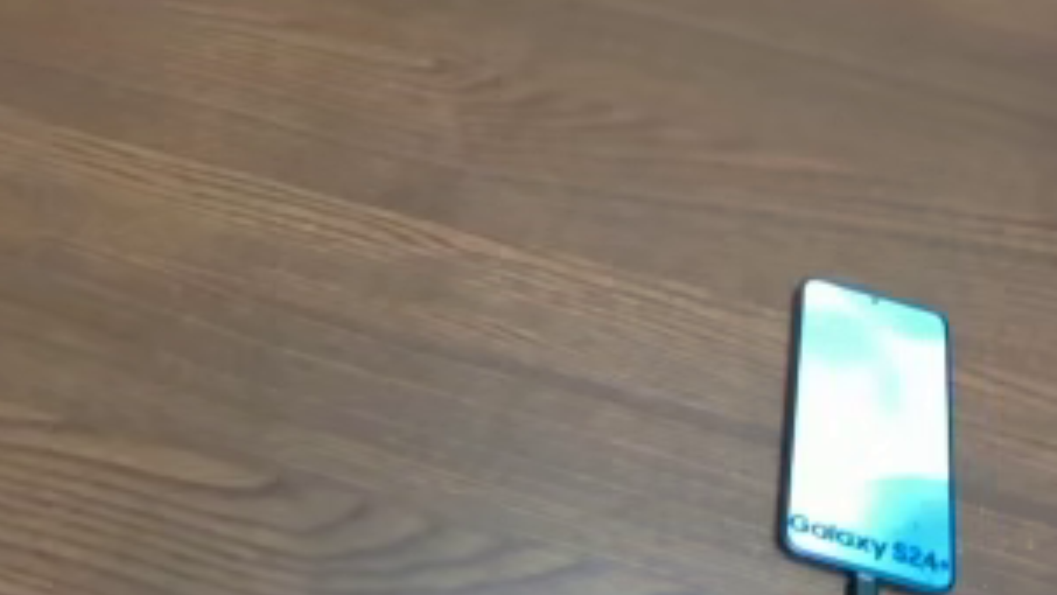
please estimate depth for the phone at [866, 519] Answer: 19.6 inches.
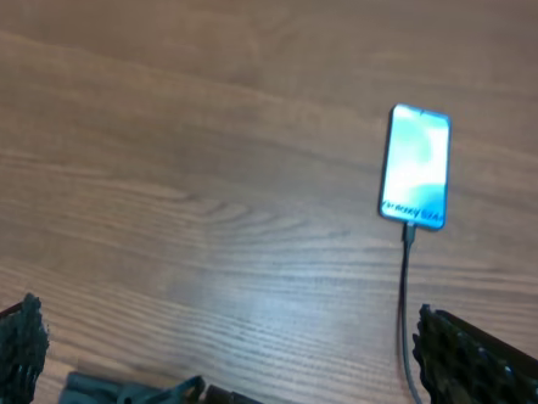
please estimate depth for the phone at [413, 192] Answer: 18.4 inches.
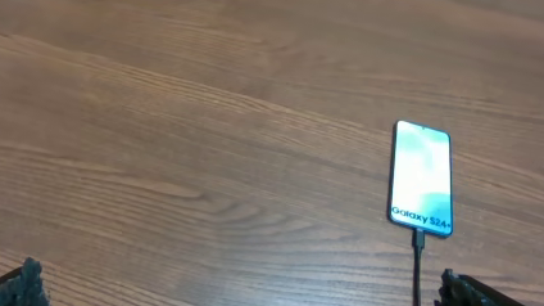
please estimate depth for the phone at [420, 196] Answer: 20.0 inches.
